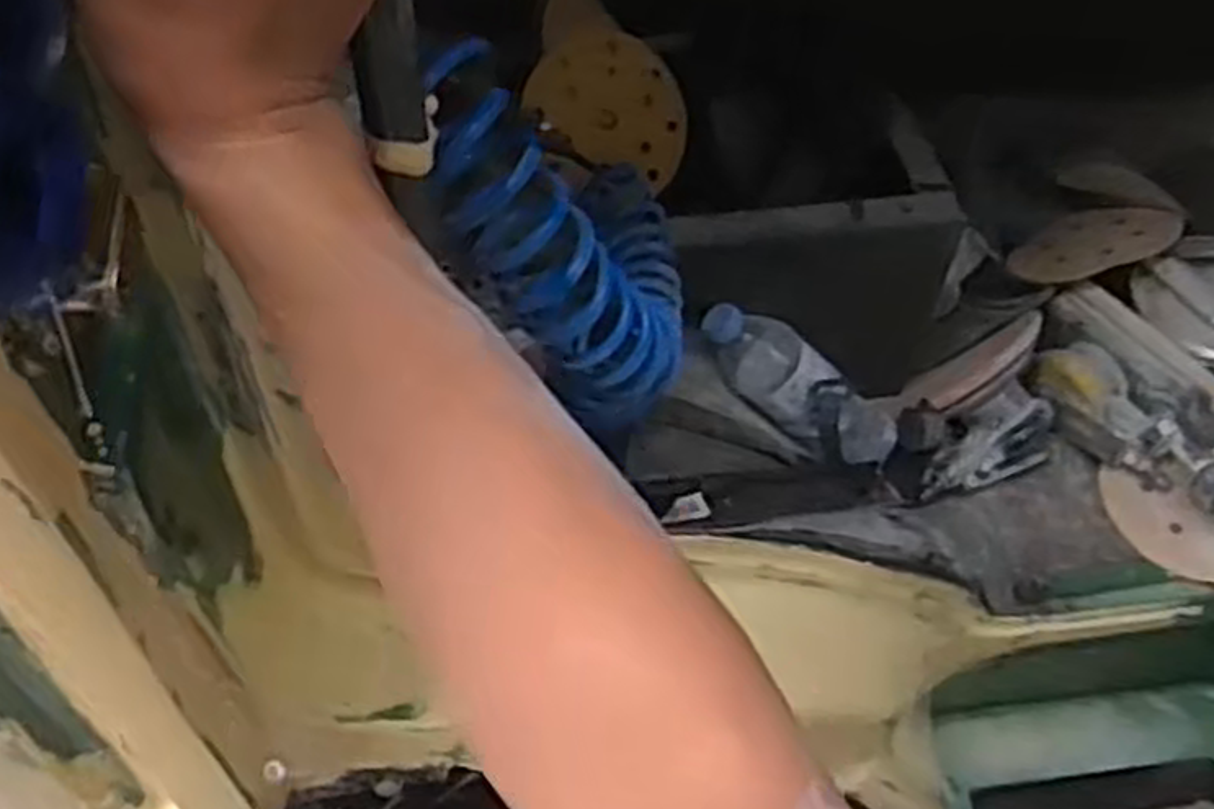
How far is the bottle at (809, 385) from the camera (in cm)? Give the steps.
Edges: (708, 310), (879, 464)
Actual size ≈ 17.8 cm
Apparent size = √((879 − 708)² + (464 − 310)²) = 230 px
Focal length ≈ 1180 px
Depth = focal length × actual size ÷ apparent size = 1180 × 17.8 ÷ 230 = 91.3 cm
